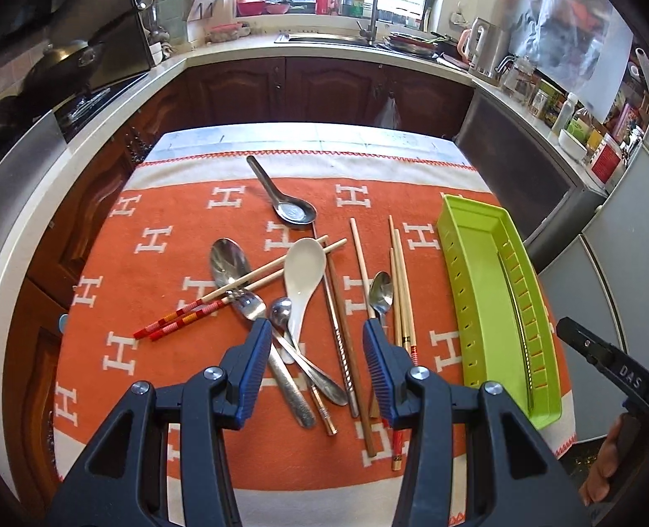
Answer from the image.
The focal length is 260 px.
In this picture, how far from the camera is the pale countertop at x=225, y=55, in centimetres? Answer in JSON.
=> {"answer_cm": 58.9}
Roughly how far is the pale countertop at x=225, y=55 from the surface at x=523, y=357 in the actual scene, in centimetres? Answer in JSON.
=> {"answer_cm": 103.9}
From the viewpoint of this shot, is the surface at x=406, y=371 under 6 cm away? Answer in JSON.
=> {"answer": false}
How far is the surface at x=263, y=462 located from the surface at x=196, y=53, in centimetres? Answer in JSON.
=> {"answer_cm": 108.9}
Let me know the depth of the surface at x=492, y=234. (Unit: centimetres) Answer in JSON.
=> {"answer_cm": 33.3}
Which is nearest the camera out of the surface at x=523, y=357 and the surface at x=263, y=462? Answer in JSON.
=> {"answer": "surface at x=263, y=462"}
